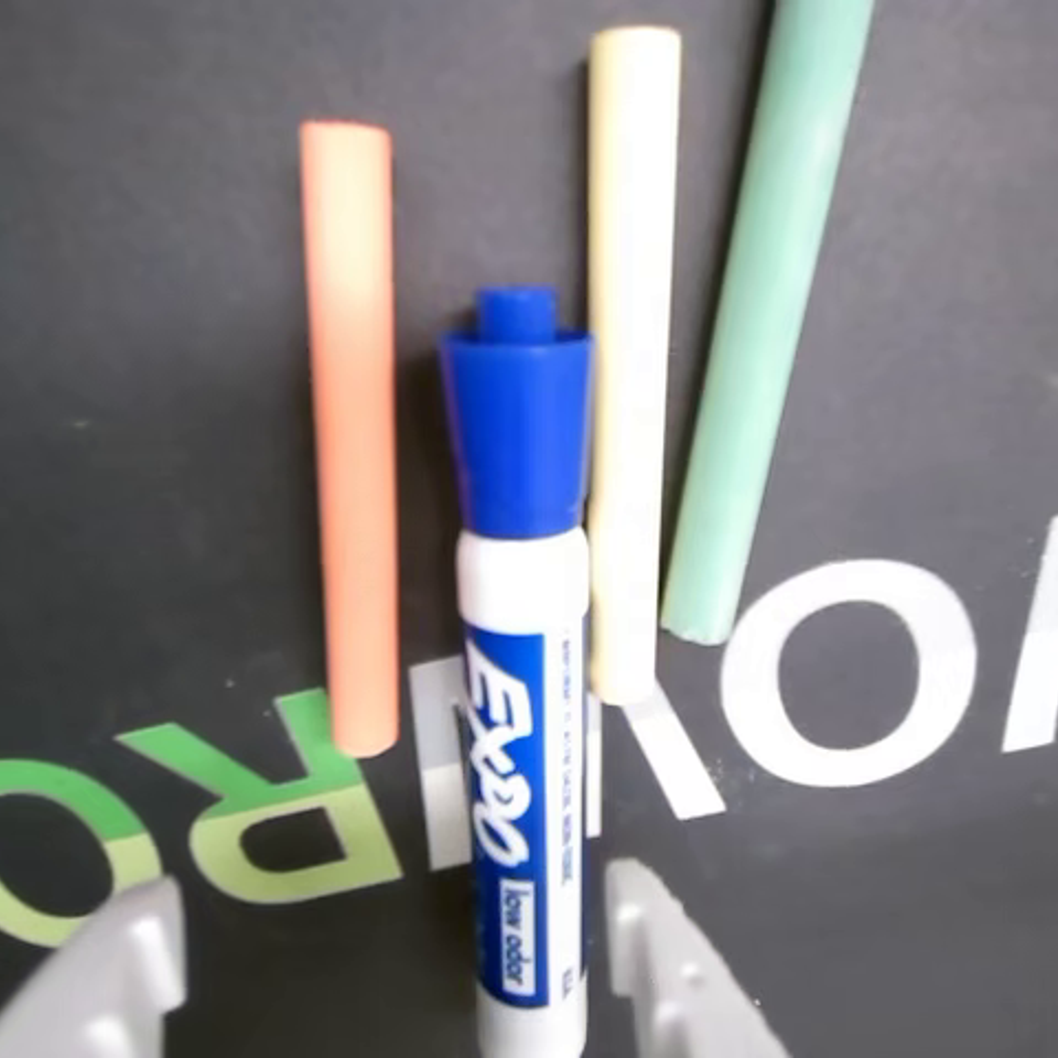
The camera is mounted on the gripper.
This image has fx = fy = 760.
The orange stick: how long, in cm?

8.0 cm.

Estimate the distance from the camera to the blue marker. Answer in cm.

8.1 cm.

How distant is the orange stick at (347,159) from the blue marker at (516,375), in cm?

2.9 cm.

